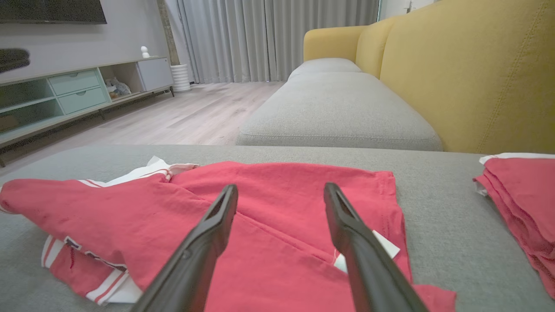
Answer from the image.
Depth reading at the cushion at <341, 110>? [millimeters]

603

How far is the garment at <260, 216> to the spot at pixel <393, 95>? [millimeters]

813

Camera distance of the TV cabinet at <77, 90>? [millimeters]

1653

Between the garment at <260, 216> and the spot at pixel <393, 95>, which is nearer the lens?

garment at <260, 216>

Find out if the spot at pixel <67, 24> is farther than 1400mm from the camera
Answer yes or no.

Yes.

